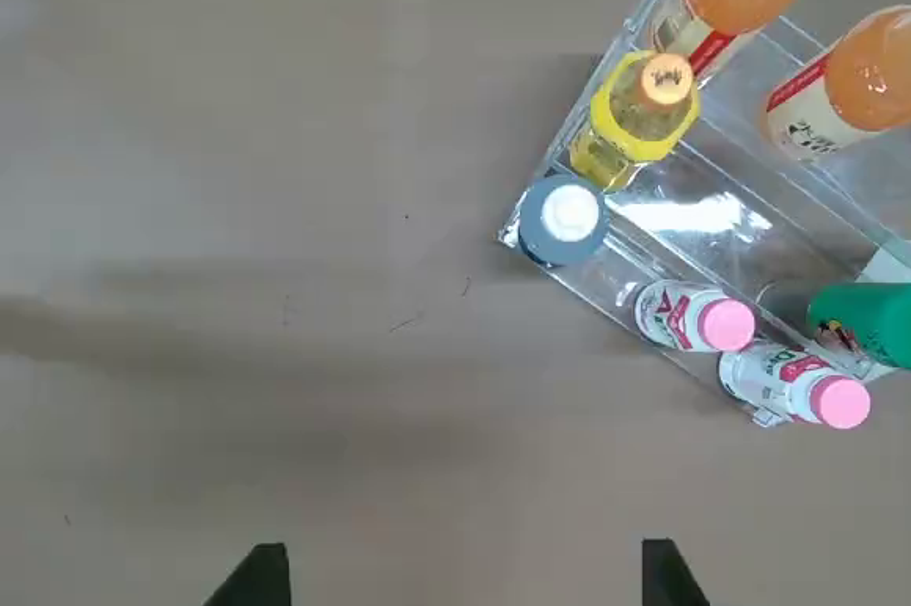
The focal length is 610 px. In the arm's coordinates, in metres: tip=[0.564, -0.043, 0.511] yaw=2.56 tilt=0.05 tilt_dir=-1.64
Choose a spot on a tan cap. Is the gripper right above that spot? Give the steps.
Tan cap: at (668, 77)
Where the gripper would land: (509, 347)
Offset right in the image: about 0.095 m
Offset up in the image: about 0.179 m
Image right, in the arm's axes = (cos(yaw), sin(yaw)) = (cos(2.56), sin(2.56)) = (-0.836, 0.549)
Image up, in the arm's axes = (-sin(yaw), cos(yaw)) = (-0.549, -0.836)
Move = offset right * image right + offset up * image up = 0.095 * (-0.836, 0.549) + 0.179 * (-0.549, -0.836) = (-0.178, -0.097) m
Target = tip + move = (0.564, -0.043) + (-0.178, -0.097) = (0.386, -0.140) m
Length of the move = sqrt((-0.178)^2 + (-0.097)^2) = 0.203 m
Lined up (within 0.02 m)? 0.203 >= 0.02, so no
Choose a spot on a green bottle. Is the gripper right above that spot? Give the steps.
Green bottle: at (908, 325)
Where the gripper would land: (509, 347)
Offset right in the image: about 0.287 m
Offset up in the image: about 0.035 m
Image right, in the arm's axes = (cos(yaw), sin(yaw)) = (cos(2.56), sin(2.56)) = (-0.836, 0.549)
Image up, in the arm's axes = (-sin(yaw), cos(yaw)) = (-0.549, -0.836)
Move = offset right * image right + offset up * image up = 0.287 * (-0.836, 0.549) + 0.035 * (-0.549, -0.836) = (-0.259, 0.128) m
Target = tip + move = (0.564, -0.043) + (-0.259, 0.128) = (0.305, 0.085) m
Length of the move = sqrt((-0.259)^2 + 0.128^2) = 0.289 m
Lined up (within 0.02 m)? 0.289 >= 0.02, so no
